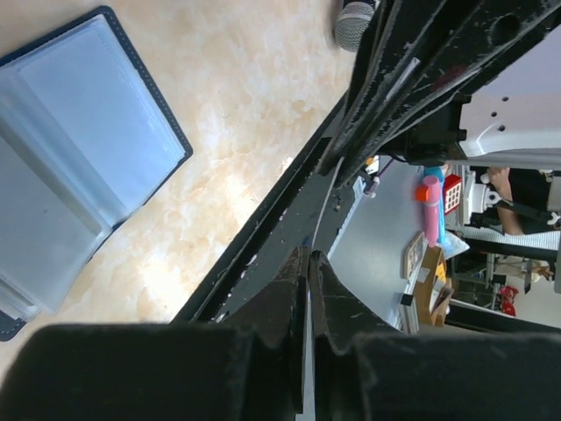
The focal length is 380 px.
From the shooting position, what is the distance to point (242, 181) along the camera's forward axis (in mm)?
343

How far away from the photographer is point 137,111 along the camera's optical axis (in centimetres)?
23.7

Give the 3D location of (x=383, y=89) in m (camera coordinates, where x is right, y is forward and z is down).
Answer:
(0.037, 0.133, -0.044)

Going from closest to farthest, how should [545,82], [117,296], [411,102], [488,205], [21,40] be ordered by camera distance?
1. [411,102]
2. [21,40]
3. [117,296]
4. [545,82]
5. [488,205]

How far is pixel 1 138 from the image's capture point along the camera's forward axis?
18.1 centimetres

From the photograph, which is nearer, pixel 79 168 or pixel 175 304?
pixel 79 168

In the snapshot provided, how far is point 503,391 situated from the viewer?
28 millimetres

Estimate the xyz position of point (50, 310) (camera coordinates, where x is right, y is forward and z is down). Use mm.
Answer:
(-111, 190, 48)

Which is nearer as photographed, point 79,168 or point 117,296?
point 79,168

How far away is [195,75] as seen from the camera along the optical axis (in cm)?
28.4

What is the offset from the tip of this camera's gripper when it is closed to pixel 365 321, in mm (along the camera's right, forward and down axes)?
(7, -72, 3)

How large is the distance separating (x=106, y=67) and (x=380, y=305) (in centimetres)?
65.7

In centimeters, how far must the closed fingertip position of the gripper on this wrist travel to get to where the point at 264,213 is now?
23.2

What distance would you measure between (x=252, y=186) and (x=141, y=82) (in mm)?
146

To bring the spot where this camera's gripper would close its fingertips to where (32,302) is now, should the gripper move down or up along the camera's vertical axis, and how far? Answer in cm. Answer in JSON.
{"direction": "down", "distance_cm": 2.3}

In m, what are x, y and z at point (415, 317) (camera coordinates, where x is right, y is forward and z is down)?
(0.331, 0.909, 0.264)

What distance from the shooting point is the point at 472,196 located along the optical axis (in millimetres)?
1420

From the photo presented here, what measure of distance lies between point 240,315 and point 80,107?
0.176 metres

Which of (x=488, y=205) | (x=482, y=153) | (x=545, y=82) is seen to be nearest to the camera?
(x=482, y=153)

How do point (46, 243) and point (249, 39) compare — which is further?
point (249, 39)

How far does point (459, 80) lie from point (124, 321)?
9.52 inches

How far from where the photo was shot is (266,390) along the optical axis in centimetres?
4.7

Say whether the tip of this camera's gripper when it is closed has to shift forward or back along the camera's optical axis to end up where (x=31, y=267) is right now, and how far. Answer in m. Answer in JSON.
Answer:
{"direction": "forward", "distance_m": 0.035}

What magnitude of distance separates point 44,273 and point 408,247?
781 millimetres

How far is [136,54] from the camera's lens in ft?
0.774

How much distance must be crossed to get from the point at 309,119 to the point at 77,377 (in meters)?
0.421

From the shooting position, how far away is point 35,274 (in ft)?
0.607
